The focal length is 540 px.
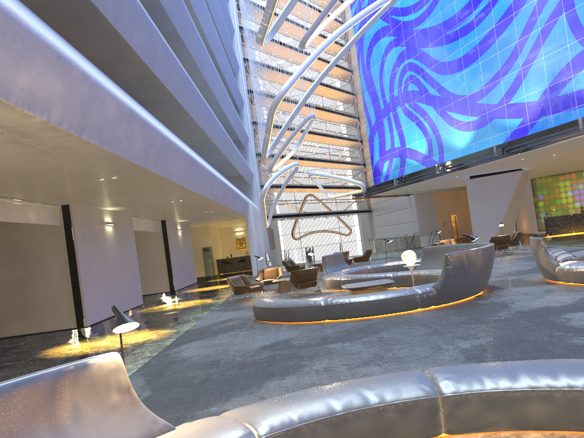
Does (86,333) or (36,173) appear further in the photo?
(86,333)

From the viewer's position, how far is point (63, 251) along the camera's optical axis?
15004mm

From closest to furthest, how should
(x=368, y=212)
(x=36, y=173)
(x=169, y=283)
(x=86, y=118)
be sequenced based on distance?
(x=86, y=118)
(x=36, y=173)
(x=169, y=283)
(x=368, y=212)

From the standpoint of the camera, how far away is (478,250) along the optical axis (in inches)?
413

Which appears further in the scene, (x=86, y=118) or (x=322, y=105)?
(x=322, y=105)

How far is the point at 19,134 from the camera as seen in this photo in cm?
719

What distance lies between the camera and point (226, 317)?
12883mm

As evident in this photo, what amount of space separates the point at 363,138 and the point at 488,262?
4955 centimetres

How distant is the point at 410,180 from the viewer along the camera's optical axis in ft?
111

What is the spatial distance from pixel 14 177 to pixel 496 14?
23.7 metres

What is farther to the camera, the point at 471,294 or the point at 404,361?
the point at 471,294

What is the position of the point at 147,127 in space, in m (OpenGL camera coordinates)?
(-2.75, 1.74, -10.39)

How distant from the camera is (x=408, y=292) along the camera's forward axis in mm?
9923

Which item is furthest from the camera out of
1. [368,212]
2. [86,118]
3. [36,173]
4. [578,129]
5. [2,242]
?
[368,212]

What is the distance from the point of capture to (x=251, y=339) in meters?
9.26

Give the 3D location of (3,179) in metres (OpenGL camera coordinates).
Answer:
(-5.37, 0.74, -10.16)

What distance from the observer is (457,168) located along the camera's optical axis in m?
27.8

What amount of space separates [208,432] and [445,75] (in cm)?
3020

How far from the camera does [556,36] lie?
22.9m

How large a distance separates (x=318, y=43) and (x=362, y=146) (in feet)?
38.9

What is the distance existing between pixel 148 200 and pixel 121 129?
313 inches

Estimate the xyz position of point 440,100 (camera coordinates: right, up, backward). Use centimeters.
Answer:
(856, 681, -3137)

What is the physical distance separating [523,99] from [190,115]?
1598cm
